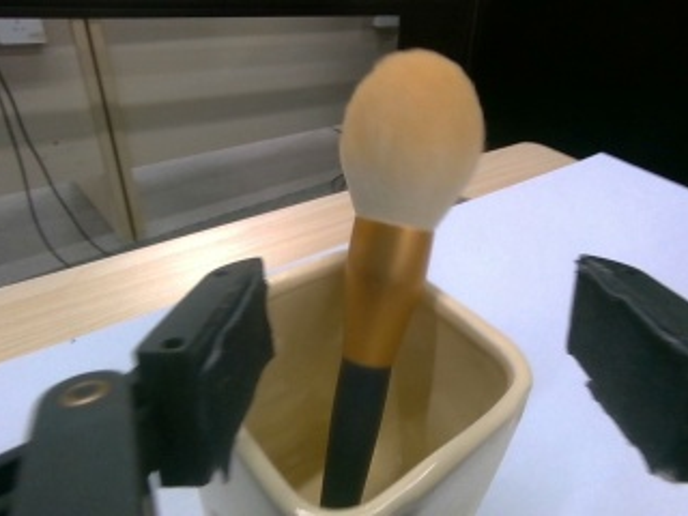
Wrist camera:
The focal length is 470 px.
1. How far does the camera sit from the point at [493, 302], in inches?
The camera is 12.6 in from the point at [493, 302].
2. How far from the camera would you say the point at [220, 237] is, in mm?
It's 398 mm away.
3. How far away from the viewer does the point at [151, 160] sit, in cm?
Roughly 137.8 cm from the viewpoint.
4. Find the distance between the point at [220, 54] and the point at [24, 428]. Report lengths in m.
My estimate is 1.319 m.
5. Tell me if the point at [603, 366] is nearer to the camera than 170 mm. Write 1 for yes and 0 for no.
1
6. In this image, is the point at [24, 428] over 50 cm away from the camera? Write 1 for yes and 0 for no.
0
